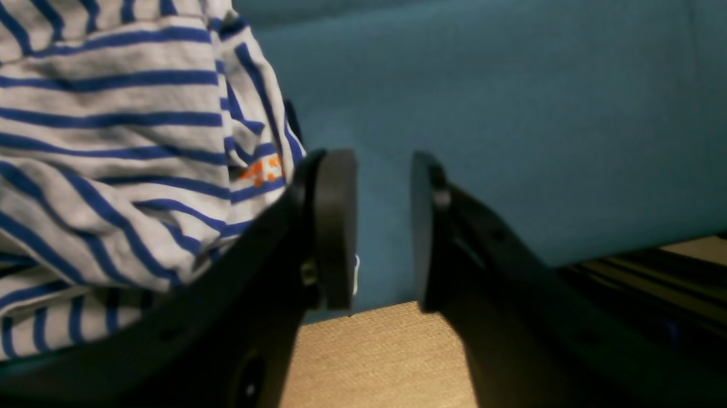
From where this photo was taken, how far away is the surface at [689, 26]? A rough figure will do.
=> 22cm.
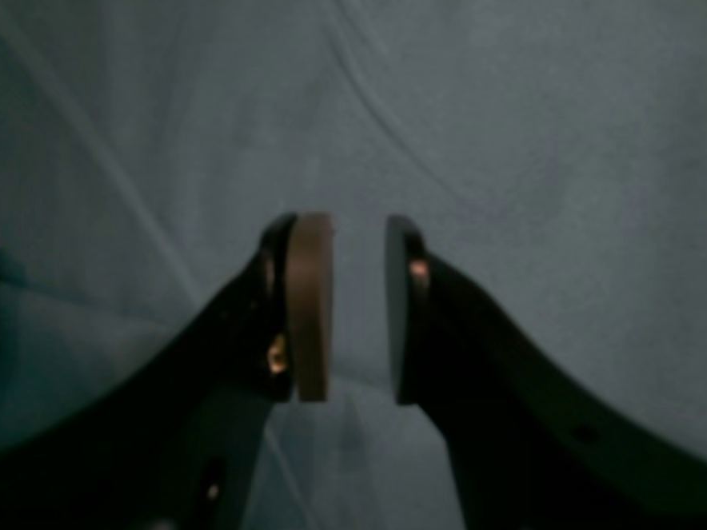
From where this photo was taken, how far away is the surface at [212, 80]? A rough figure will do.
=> 21cm.
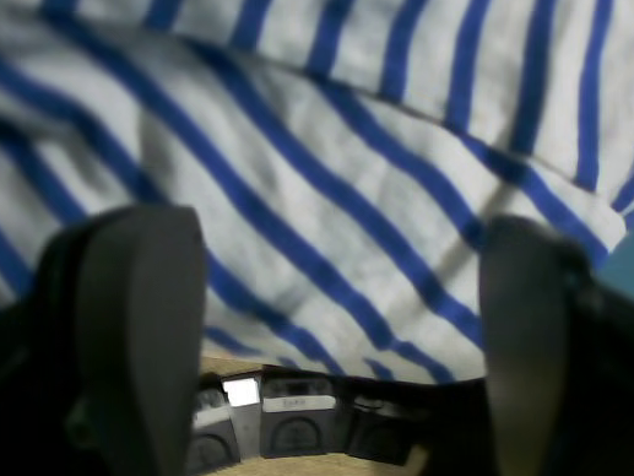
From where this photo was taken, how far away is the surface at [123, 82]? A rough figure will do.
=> 14cm.
